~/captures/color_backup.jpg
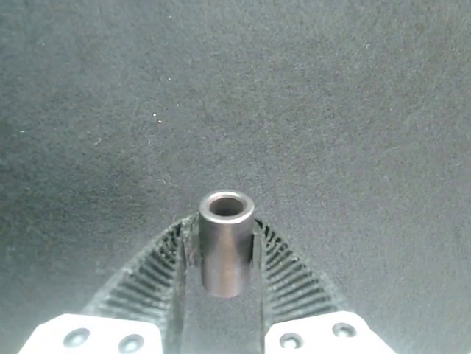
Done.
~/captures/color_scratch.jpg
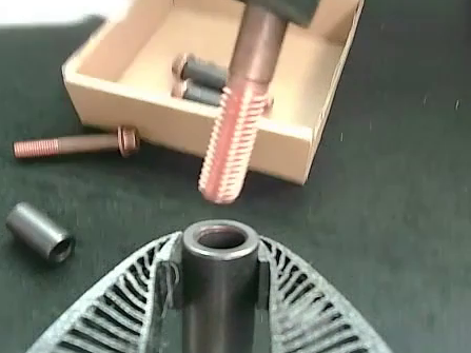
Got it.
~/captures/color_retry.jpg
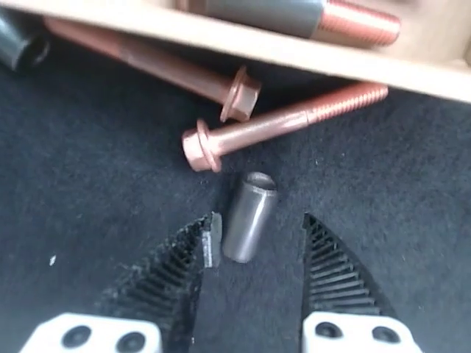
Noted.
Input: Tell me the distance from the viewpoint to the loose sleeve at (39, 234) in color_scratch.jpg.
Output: 250 millimetres
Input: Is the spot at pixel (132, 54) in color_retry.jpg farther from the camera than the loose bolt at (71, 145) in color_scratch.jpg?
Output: no
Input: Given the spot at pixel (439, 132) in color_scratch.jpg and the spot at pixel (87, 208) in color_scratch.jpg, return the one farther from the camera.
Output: the spot at pixel (439, 132) in color_scratch.jpg
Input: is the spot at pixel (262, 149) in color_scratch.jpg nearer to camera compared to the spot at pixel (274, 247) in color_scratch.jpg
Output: no
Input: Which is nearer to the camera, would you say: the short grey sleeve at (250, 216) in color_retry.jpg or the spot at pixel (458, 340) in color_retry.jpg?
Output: the short grey sleeve at (250, 216) in color_retry.jpg
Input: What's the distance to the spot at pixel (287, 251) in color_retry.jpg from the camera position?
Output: 157 millimetres
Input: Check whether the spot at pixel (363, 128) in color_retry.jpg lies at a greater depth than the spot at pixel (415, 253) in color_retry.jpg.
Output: no
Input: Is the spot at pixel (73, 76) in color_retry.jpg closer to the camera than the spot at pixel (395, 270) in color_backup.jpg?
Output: yes
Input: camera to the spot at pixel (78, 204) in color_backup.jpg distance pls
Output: 157 millimetres
